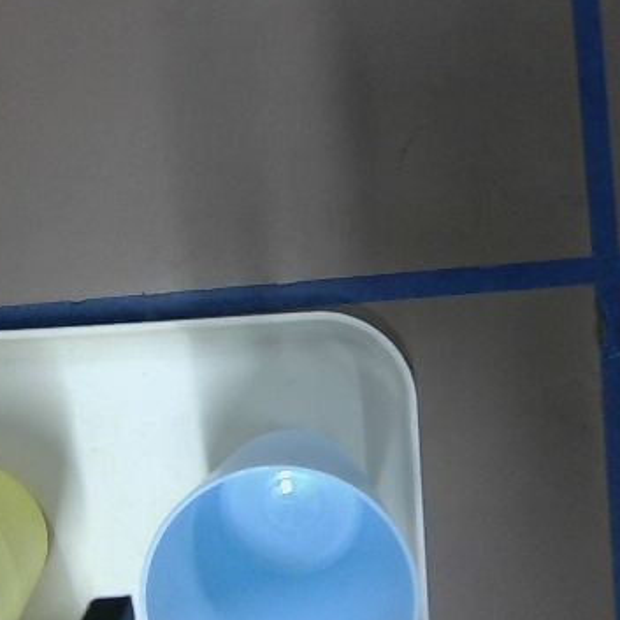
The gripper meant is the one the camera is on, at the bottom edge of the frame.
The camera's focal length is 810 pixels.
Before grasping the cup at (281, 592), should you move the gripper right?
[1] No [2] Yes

1

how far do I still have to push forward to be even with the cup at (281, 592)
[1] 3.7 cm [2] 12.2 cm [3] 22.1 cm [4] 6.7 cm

2

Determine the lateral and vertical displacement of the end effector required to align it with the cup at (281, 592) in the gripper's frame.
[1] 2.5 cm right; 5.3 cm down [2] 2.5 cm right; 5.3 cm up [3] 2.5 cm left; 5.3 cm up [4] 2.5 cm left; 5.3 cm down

4

